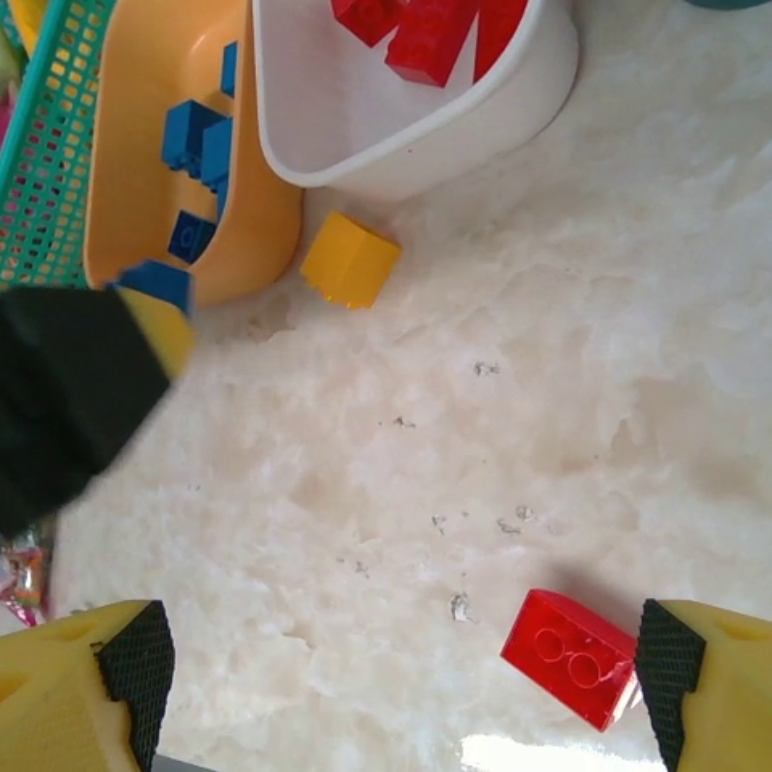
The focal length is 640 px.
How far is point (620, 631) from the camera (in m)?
0.244
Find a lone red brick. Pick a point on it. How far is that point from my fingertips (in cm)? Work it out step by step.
Where the fingertips would meet: at (406, 631), depth ≈ 9.3 cm
Lone red brick: at (571, 657), depth ≈ 24.4 cm
Ahead = object depth - fingertip depth = 24.4 - 9.3 = 15.1 cm
Right of the fingertips ≈ 6.5 cm
Down from the fingertips ≈ 6.7 cm
Distance = √(ahead² + right² + down²) = √(15.1² + 6.5² + 6.7²) = 17.8 cm
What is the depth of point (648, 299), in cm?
26.4
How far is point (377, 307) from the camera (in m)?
0.354
